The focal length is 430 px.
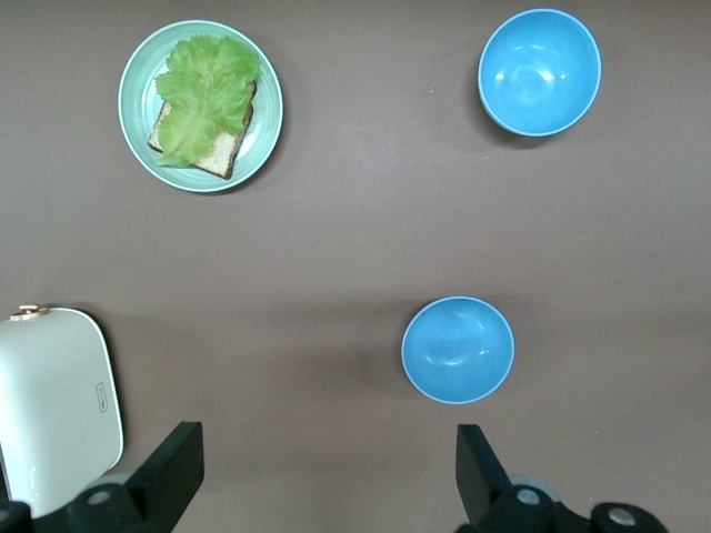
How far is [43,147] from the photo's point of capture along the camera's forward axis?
21.44 inches

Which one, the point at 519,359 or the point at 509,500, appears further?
the point at 519,359

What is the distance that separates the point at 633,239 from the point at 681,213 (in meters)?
0.065

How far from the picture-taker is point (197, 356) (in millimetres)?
576

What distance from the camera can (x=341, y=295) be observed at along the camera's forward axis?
1.835 ft

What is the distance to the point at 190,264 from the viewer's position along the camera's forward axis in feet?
1.835

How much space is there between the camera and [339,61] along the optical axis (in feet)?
1.711

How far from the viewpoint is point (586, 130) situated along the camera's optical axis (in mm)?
524

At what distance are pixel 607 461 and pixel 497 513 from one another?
60.3 centimetres

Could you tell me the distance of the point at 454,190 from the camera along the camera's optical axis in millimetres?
538

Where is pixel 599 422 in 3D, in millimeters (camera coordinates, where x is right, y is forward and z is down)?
(322, 572, 203)

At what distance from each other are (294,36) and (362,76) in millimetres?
95

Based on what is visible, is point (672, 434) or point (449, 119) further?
point (672, 434)

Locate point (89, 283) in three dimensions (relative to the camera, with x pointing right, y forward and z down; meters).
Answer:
(-0.358, 0.567, 0.016)

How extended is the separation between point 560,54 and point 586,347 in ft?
1.185

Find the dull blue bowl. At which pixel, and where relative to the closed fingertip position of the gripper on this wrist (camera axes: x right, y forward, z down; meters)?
(459, 349), offset (0.140, 0.393, 0.039)

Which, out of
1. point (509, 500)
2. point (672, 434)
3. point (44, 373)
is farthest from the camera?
point (672, 434)

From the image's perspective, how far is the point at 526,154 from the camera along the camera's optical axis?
20.86 inches
